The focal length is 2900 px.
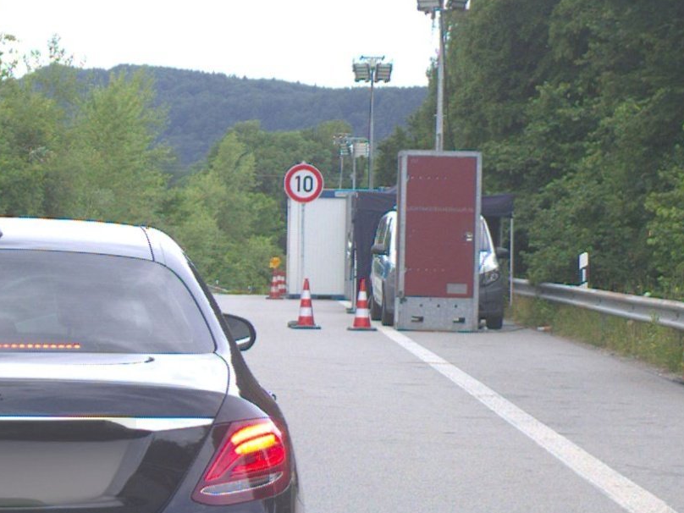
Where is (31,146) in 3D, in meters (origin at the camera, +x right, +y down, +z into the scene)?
(-6.78, -2.38, 63.18)

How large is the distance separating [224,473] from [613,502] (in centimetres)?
838

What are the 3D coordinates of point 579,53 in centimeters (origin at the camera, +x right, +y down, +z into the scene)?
(506, -431, 6240)

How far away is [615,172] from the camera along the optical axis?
5794 cm

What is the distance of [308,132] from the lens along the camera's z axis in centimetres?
4406

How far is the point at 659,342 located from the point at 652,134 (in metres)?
19.3

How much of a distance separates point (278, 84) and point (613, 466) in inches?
1033

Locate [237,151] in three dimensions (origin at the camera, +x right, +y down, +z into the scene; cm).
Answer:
(-159, -159, 4404)

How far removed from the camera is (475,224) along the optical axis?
43.7m

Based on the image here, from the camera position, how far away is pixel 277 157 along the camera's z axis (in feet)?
145

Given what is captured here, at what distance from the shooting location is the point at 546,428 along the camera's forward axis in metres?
21.6

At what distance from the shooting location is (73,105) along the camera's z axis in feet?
214

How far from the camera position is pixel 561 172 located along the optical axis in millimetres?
60781

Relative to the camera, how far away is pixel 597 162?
5944cm

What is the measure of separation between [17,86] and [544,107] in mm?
12310

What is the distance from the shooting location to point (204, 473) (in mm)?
7679

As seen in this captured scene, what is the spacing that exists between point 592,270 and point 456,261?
524 cm

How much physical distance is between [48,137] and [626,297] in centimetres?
2761
